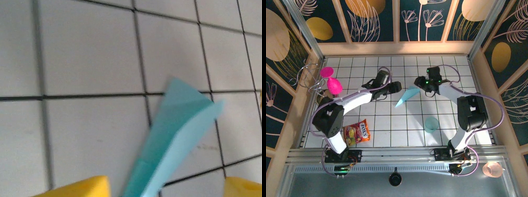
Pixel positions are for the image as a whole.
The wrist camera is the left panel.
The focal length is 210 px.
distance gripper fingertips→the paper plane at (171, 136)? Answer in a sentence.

The Euclidean distance from the gripper fingertips to the paper plane at (171, 136) is 14.5 centimeters.

